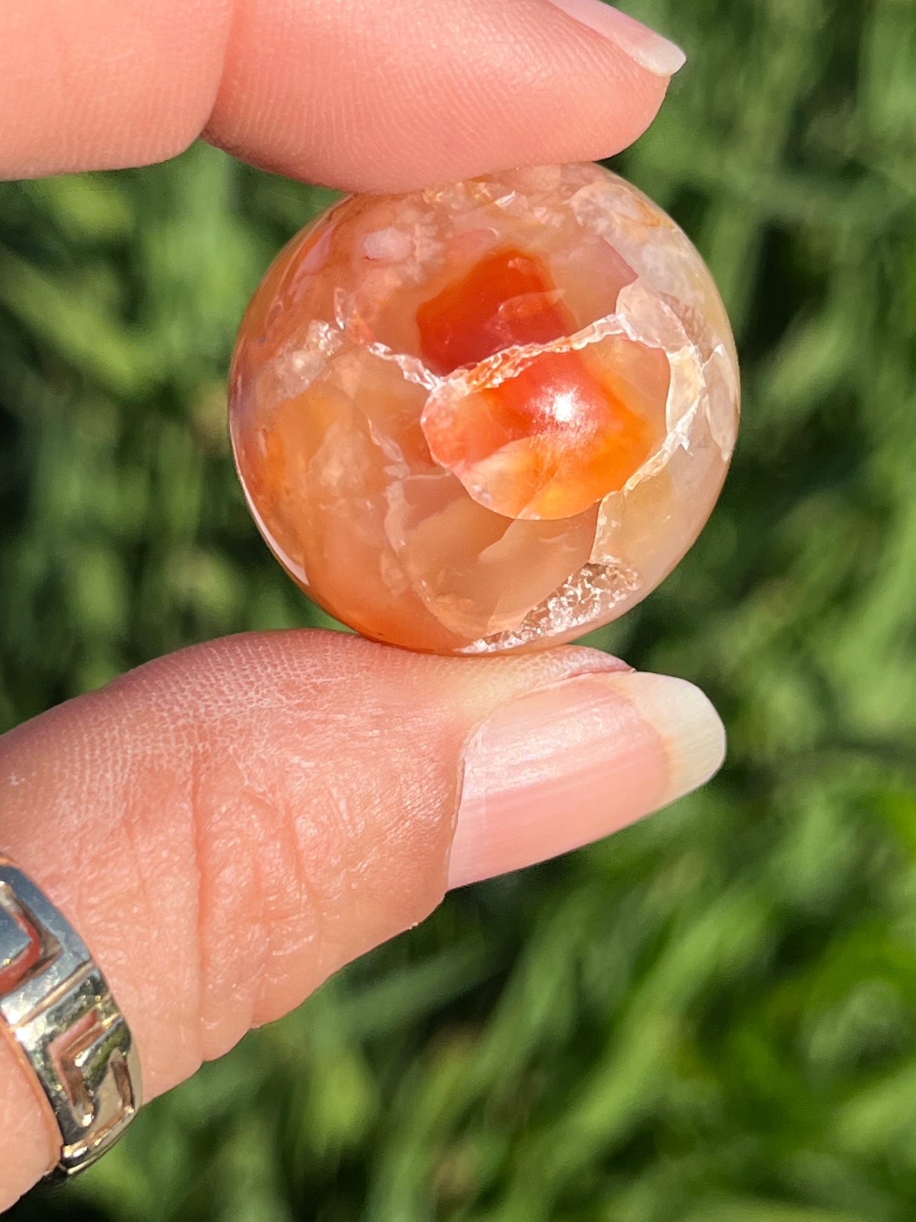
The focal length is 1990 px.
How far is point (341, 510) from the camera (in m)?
0.12
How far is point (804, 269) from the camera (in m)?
0.16
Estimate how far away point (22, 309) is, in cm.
15.4
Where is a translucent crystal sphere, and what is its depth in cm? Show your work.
Position in the image: (486, 407)
Edge pixels: (255, 513), (721, 301)
Span in pixels = √((721 − 255)² + (513 − 301)²) = 512 px
Actual span ≈ 3.0 cm
Depth = focal length × actual span / span in pixels = 1990 × 3.0 / 512 = 11.7 cm
